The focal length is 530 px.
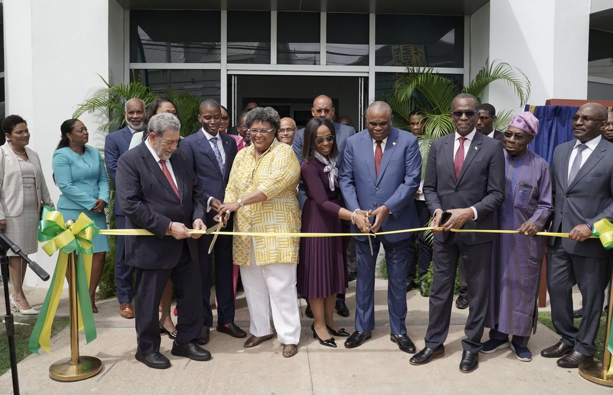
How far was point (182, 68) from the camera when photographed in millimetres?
8344

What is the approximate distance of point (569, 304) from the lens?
4.66 meters

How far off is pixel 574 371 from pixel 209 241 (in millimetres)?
3378

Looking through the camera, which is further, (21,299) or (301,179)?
(21,299)

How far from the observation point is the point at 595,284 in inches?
174

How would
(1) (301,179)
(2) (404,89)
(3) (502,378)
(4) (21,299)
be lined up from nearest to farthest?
(3) (502,378), (1) (301,179), (4) (21,299), (2) (404,89)

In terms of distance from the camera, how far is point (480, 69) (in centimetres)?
788

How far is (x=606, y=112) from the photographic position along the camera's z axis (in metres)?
4.62

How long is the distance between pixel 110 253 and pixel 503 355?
4696 millimetres

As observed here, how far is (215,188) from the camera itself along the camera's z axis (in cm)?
509

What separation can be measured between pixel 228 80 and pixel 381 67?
8.12 feet

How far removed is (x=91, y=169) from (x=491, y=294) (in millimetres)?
4316

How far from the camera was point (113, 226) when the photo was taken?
6.83 metres

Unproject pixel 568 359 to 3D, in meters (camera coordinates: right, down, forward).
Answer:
(2.19, 1.35, 4.41)

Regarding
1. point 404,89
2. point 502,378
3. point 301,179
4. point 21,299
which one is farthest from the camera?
point 404,89

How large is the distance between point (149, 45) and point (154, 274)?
202 inches

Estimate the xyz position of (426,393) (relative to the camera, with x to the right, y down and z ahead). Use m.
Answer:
(0.89, 1.45, 3.90)

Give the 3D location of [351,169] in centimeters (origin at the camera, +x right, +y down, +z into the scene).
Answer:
(41, -25, 484)

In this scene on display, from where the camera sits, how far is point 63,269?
14.0ft

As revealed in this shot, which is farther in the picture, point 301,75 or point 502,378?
point 301,75

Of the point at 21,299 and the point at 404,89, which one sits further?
the point at 404,89

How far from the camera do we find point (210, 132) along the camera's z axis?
17.0 feet

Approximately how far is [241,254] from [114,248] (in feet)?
8.63
